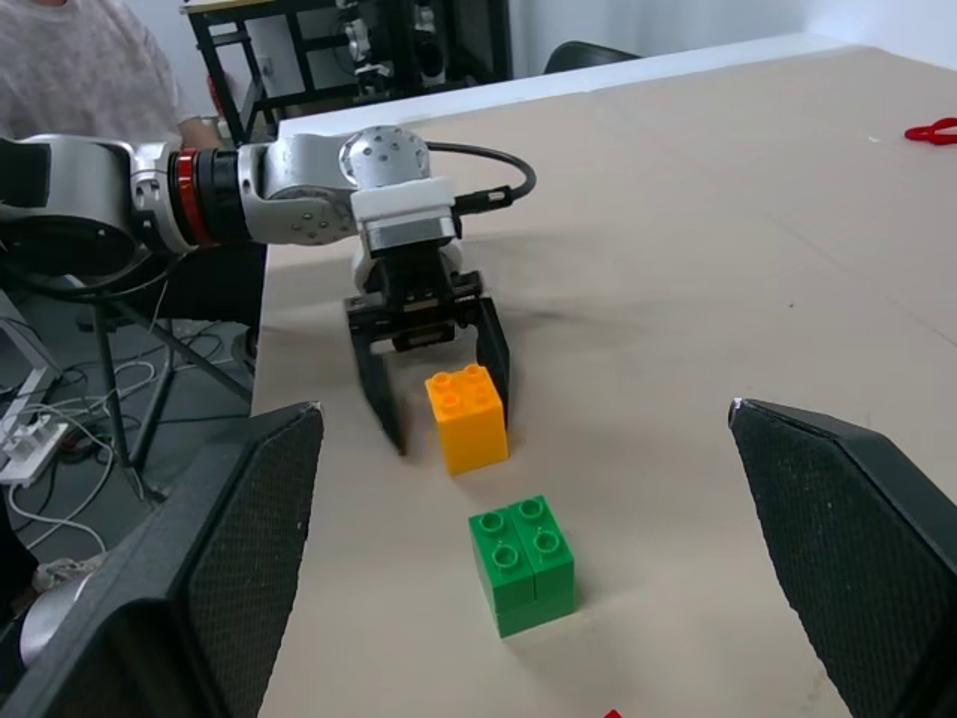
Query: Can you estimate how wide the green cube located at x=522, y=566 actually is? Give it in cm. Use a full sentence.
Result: Measured across, the green cube located at x=522, y=566 comes to 3.2 centimetres.
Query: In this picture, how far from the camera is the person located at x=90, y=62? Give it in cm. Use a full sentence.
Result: The distance from the camera to the person located at x=90, y=62 is 93.1 centimetres.
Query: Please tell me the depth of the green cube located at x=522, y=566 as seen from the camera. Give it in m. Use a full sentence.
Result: Along the camera's viewing axis, the green cube located at x=522, y=566 is 0.200 metres out.
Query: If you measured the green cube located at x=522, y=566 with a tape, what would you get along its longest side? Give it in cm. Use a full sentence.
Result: The longest side of the green cube located at x=522, y=566 is approximately 4.5 centimetres.
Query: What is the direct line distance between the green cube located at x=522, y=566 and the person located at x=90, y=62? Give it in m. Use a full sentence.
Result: The distance of the green cube located at x=522, y=566 from the person located at x=90, y=62 is about 1.105 metres.
